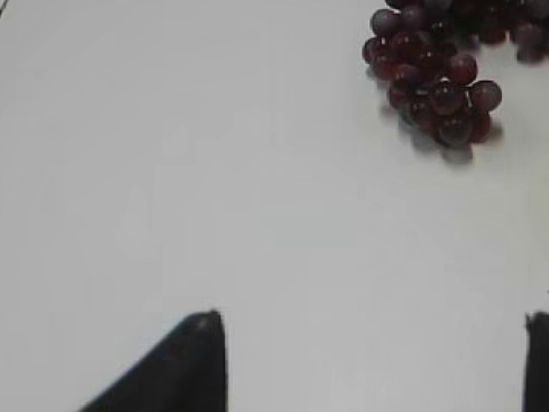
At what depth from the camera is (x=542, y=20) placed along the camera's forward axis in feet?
1.49

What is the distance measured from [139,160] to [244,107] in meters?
0.07

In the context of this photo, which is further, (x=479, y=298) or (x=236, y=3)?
(x=236, y=3)

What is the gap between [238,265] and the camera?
0.41 meters

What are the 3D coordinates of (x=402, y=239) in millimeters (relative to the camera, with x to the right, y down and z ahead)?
(69, 18, 403)

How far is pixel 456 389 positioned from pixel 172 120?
0.24 m

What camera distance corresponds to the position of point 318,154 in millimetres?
445

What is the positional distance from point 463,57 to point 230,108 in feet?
0.49

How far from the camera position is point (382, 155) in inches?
17.28

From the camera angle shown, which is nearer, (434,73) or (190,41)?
(434,73)

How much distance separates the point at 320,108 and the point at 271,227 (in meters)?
0.09

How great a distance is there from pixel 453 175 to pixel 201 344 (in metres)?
0.34

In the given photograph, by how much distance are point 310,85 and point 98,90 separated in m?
0.14

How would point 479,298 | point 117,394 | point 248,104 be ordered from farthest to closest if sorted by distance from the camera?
point 248,104 → point 479,298 → point 117,394

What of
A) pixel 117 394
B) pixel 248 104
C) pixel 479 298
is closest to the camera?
pixel 117 394

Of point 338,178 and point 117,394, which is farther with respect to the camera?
point 338,178

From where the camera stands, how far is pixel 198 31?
1.718 ft

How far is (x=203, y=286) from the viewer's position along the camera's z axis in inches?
15.76

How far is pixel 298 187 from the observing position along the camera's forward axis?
43.2 cm

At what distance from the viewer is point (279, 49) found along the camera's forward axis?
50.5cm

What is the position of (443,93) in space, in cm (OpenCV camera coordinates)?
(9.4, -6.3, 40.7)

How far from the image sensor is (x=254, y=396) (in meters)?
0.36

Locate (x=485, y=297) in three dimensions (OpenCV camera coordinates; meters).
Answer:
(0.108, 0.047, 0.376)
